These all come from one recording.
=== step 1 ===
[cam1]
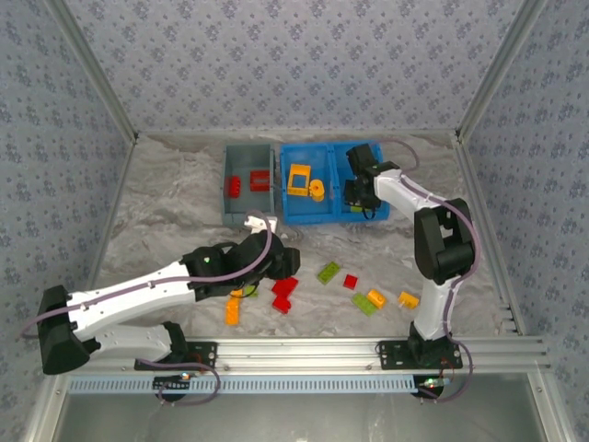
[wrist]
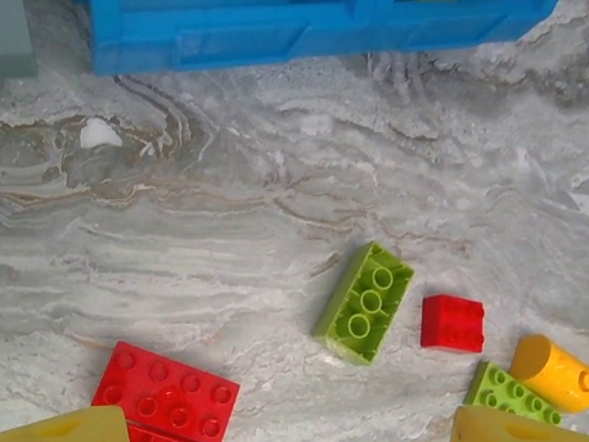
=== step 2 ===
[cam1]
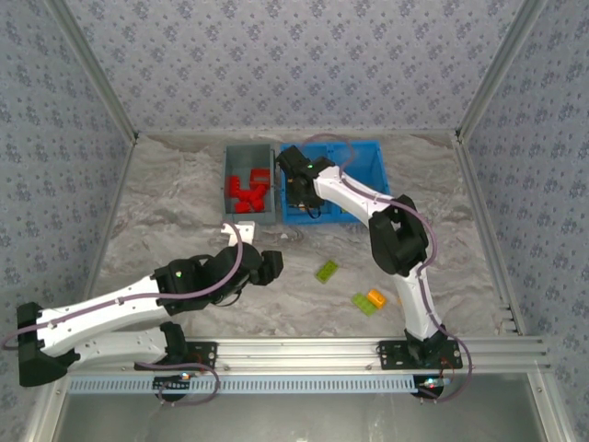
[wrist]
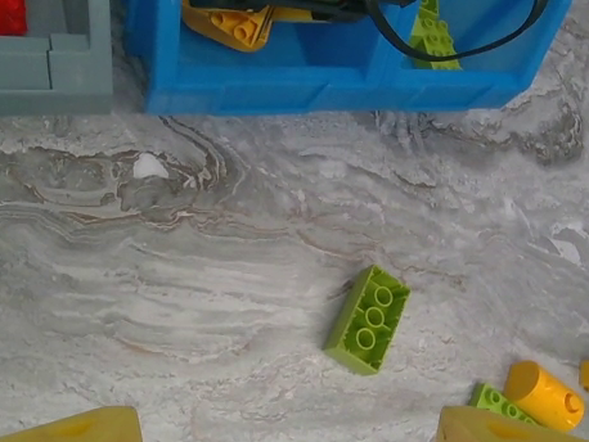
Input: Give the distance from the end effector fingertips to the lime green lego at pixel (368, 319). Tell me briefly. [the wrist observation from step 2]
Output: 9.5in from the fingertips.
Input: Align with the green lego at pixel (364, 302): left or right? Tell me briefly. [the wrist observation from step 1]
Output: Should be right.
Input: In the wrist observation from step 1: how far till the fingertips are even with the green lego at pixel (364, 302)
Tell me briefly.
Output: The green lego at pixel (364, 302): 7.1in.
